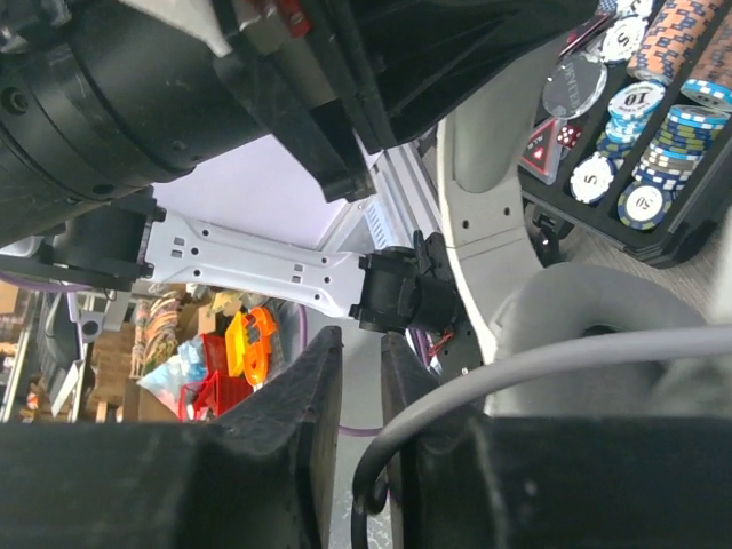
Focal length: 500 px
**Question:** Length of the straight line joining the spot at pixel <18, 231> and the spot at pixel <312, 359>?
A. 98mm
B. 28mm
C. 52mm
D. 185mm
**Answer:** A

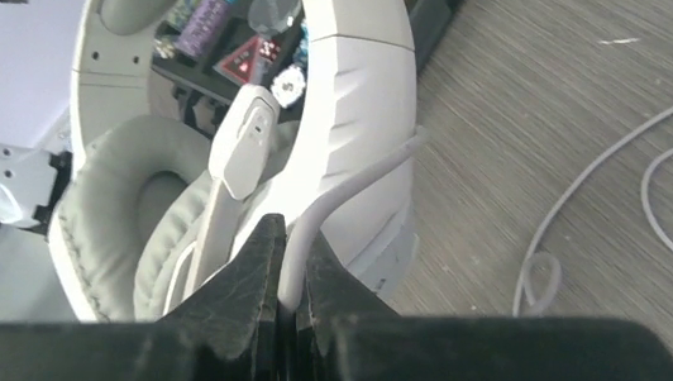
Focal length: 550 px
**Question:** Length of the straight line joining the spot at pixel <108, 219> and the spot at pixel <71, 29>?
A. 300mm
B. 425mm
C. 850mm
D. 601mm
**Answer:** D

